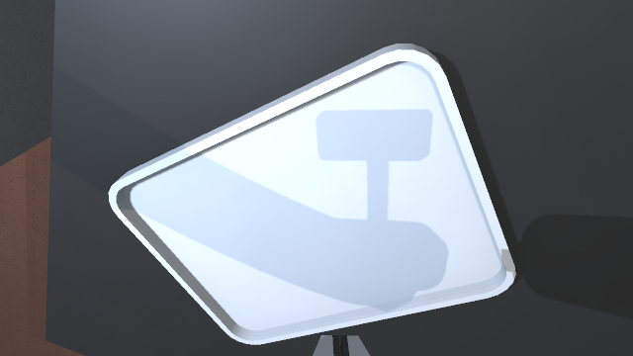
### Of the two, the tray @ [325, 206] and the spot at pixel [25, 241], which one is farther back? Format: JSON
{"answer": "spot at pixel [25, 241]"}

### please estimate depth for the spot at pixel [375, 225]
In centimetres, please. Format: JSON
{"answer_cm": 32}

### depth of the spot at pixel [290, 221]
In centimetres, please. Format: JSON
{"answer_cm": 33}

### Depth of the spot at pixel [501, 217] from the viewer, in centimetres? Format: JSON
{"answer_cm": 30}

